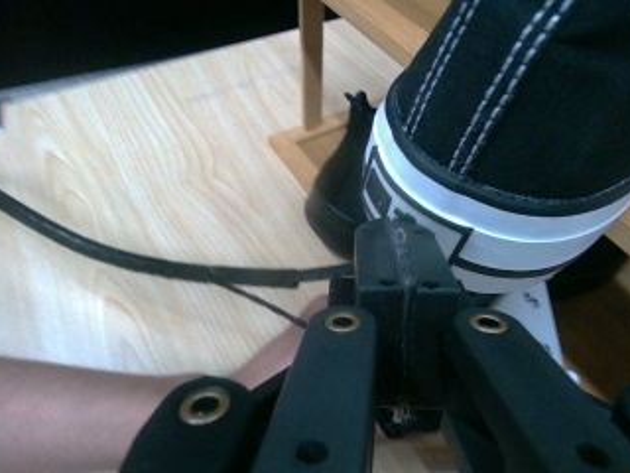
The real-world distance between the surface at (436,389) and the surface at (617,225) is approximately 10.2 centimetres.
In the real scene, the surface at (54,424) and the surface at (418,30) are separated by 24.4 centimetres, point to point.
Relative to the camera, the surface at (436,389) sits at a depth of 8.1 centimetres.
Going straight from the surface at (168,188) to the surface at (65,412) covers 23.8 centimetres.
The image puts the surface at (65,412) at a depth of 19.4 centimetres.
From the camera's viewpoint, the farther of the surface at (418,30) and the surface at (132,312) is the surface at (132,312).
Of the pair the surface at (54,424) and the surface at (617,225), the one farther out is the surface at (54,424).
From where the picture was taken, the surface at (168,188) is about 39.8 centimetres away.
